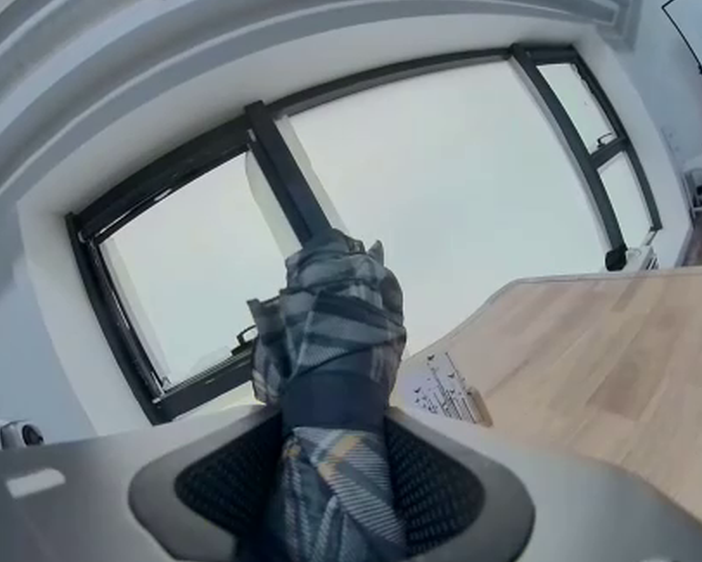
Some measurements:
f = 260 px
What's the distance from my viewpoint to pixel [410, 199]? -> Approximately 1082 mm
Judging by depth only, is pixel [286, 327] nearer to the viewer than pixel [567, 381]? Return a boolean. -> True
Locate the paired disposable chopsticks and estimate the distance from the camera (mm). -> Not in this picture
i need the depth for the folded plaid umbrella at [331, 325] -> Approximately 98 mm
